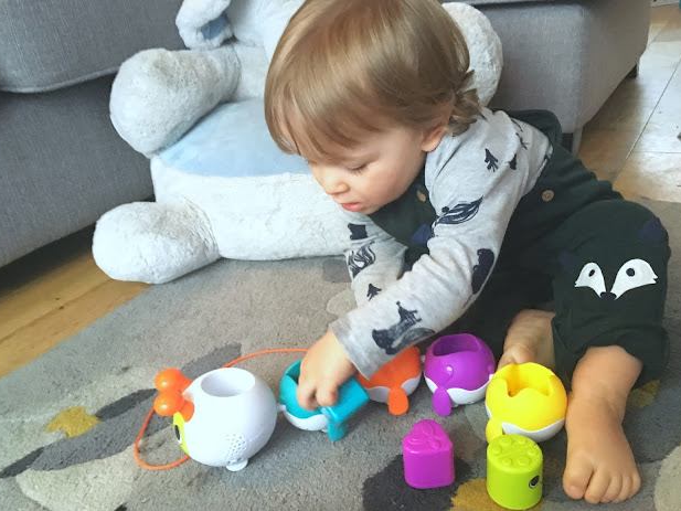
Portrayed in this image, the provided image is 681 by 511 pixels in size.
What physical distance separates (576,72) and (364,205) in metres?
0.69

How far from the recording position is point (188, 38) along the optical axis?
3.94 feet

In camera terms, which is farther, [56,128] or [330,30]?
[56,128]

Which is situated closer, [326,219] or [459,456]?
[459,456]

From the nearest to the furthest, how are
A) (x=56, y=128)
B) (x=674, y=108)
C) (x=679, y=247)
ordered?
(x=679, y=247)
(x=56, y=128)
(x=674, y=108)

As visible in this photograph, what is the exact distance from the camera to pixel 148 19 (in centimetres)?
118

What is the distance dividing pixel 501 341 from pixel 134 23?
0.85 meters

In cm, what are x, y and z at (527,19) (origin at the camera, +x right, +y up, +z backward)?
(34, 43, -117)

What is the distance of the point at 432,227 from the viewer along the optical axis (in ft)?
2.52

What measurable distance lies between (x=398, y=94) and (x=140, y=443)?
446 mm

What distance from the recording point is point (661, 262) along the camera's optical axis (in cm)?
66

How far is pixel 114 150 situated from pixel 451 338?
79 centimetres

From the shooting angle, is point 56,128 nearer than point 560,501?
No

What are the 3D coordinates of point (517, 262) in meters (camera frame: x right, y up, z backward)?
(0.22, -0.01, -0.80)

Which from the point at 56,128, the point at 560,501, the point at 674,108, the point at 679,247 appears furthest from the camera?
the point at 674,108

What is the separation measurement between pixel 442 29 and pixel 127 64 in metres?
0.65

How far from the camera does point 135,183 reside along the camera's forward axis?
1.25m

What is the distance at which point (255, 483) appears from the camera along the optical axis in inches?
23.9

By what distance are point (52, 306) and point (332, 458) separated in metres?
0.63

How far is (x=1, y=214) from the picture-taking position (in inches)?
40.8

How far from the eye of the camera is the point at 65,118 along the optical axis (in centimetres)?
111

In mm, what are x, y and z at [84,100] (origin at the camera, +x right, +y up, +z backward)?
(-454, 274, -1147)

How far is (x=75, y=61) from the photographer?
1.06m
